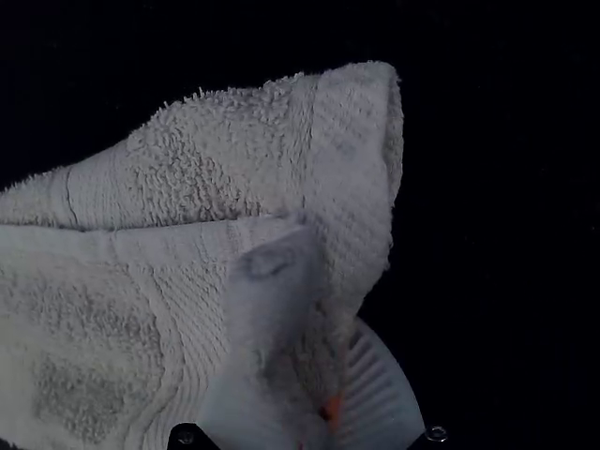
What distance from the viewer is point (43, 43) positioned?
15.3 centimetres

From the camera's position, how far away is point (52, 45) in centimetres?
15.1

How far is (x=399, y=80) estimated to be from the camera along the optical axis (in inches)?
4.42

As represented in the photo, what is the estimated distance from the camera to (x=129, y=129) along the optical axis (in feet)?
0.464

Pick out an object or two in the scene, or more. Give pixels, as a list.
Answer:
- towel [207,159]
